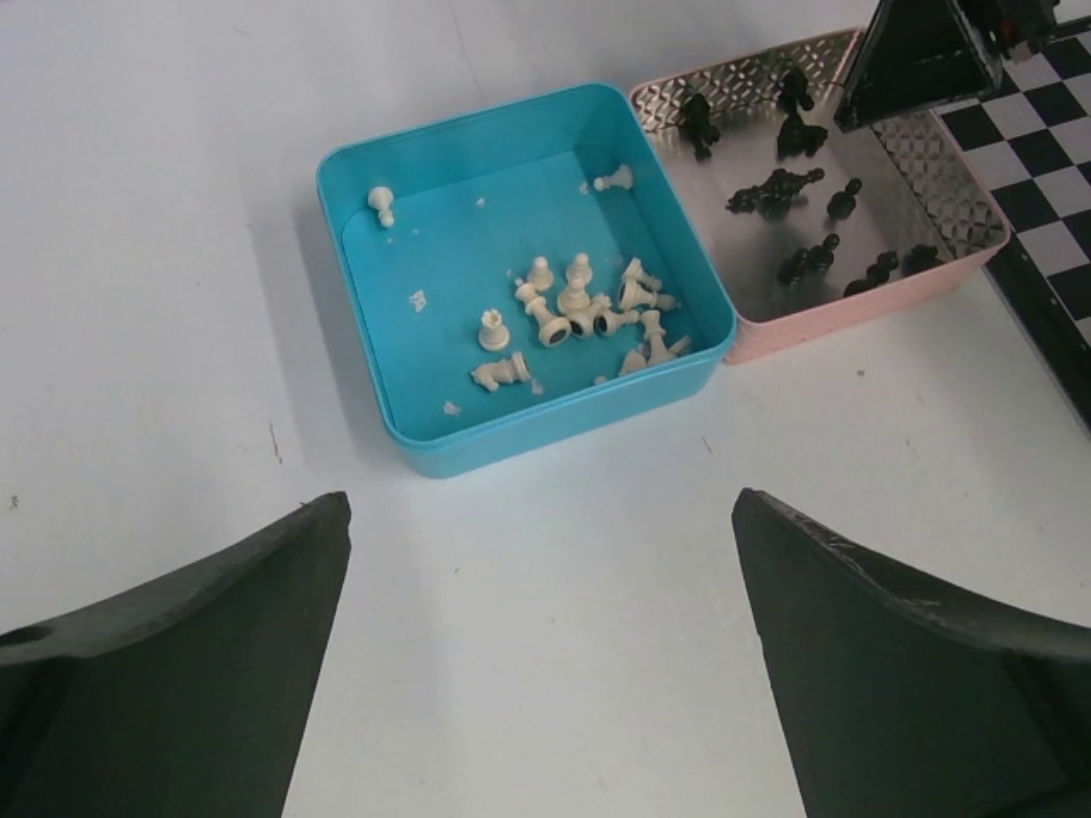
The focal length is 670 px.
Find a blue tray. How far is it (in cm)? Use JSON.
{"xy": [490, 183], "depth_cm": 42.6}
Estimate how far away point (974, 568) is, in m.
0.351
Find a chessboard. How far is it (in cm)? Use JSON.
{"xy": [1025, 140], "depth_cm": 42.9}
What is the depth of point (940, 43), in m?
0.308
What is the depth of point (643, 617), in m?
0.340
